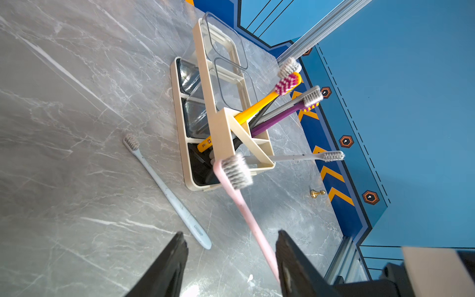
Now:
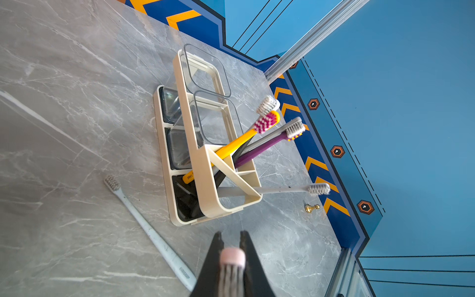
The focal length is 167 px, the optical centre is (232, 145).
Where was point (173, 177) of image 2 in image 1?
[188, 144]
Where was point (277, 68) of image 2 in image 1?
[290, 54]
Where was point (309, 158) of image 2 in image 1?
[316, 147]
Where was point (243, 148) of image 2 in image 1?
[259, 117]
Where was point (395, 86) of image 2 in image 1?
[412, 75]
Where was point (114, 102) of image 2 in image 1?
[134, 68]
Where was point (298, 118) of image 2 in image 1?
[317, 87]
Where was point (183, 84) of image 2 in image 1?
[203, 51]
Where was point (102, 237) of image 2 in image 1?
[124, 189]
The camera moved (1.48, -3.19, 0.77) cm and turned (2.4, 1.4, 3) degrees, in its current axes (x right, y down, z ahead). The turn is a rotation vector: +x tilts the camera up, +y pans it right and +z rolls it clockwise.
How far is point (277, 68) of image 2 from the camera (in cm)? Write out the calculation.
In image 1: (290, 54)
Lens distortion: small, but non-square pixels can throw off triangulation
Estimated depth ~ 75.1 cm
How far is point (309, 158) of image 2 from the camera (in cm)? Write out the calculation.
In image 1: (316, 147)
Lens distortion: small
With the camera's turn undone = (316, 147) rotated by (-2.4, -1.4, -3) degrees = (311, 150)
Disparity in y = 150 - 158 = -8 px, too small to triangulate
Estimated depth ~ 70.1 cm
